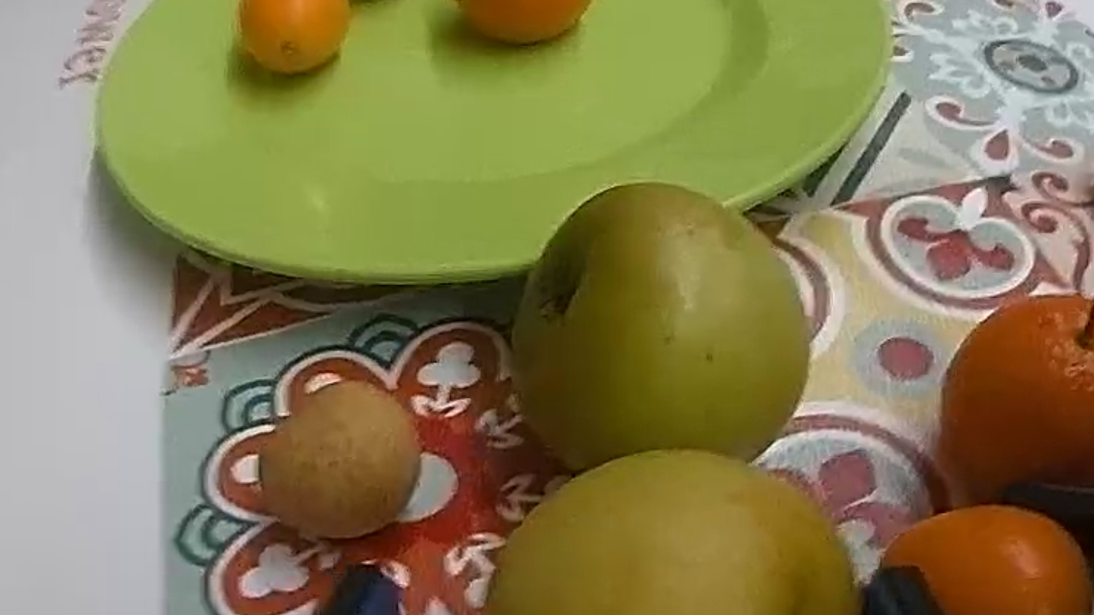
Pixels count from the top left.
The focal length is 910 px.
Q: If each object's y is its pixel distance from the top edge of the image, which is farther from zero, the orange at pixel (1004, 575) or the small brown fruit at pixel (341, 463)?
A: the orange
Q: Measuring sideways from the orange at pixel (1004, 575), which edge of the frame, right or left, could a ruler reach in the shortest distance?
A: right
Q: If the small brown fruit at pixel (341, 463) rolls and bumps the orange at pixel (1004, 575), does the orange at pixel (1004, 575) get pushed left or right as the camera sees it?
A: right
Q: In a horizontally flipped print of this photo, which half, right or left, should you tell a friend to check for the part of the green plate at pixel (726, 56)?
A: left
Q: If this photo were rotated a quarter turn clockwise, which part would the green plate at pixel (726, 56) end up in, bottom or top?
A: bottom
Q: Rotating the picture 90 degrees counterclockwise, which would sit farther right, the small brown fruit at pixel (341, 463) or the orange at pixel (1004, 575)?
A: the orange
